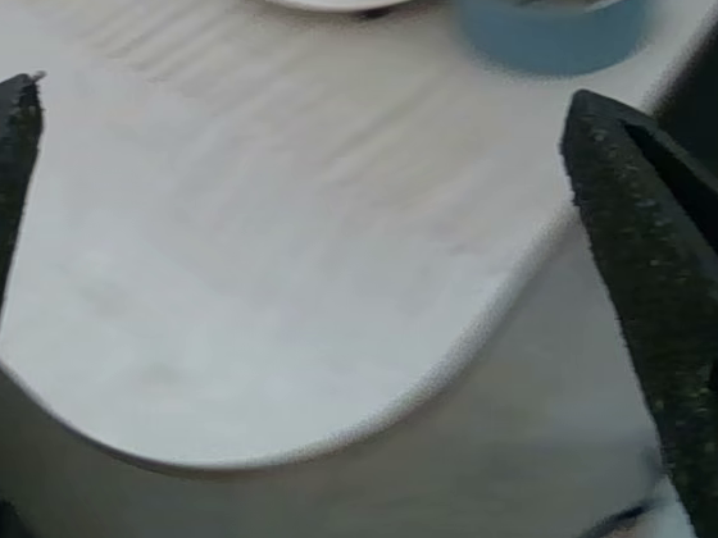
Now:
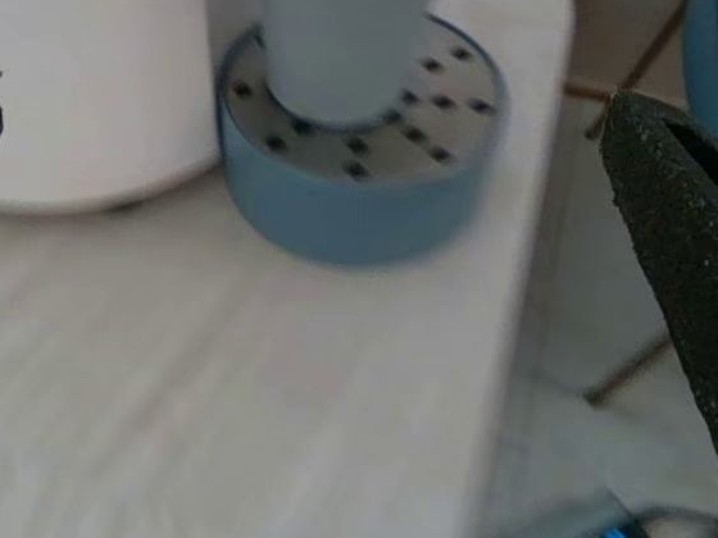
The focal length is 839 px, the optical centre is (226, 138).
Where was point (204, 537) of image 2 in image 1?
[377, 208]
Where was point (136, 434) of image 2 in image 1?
[350, 150]
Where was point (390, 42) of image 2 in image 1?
out of view
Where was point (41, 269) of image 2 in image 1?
[310, 49]
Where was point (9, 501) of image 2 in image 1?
[268, 171]
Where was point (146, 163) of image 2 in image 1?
out of view
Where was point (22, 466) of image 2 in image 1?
[278, 155]
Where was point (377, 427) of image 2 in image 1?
[508, 170]
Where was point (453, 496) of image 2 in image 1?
[545, 215]
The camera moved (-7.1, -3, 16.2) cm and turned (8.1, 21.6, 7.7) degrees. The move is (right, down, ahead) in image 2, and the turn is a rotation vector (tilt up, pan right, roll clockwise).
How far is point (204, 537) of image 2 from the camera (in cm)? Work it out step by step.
Same point in image 1: (377, 208)
Lens distortion: small
With the camera's turn undone = (377, 208) rotated by (-8.1, -21.6, -7.7) degrees = (74, 331)
Parallax in y = 331 - 537 = -206 px
Pixels from centre = 331 - 138 = 193 px
Depth = (focal length * move down - pixels from centre * move ahead) / parallax = (839 * (-3) - 193 * 16.2) / (-206) = (-2517 - 3126.6) / (-206) = -5643.6 / (-206) = 27.4 cm
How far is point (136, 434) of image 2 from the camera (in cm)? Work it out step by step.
Same point in image 1: (350, 150)
Lens distortion: small
With the camera's turn undone = (350, 150) rotated by (-8.1, -21.6, -7.7) degrees = (38, 276)
Parallax in y = 276 - 434 = -158 px
Pixels from centre = 276 - 138 = 138 px
Depth = (focal length * move down - pixels from centre * move ahead) / parallax = (839 * (-3) - 138 * 16.2) / (-158) = (-2517 - 2235.6) / (-158) = -4752.6 / (-158) = 30.1 cm
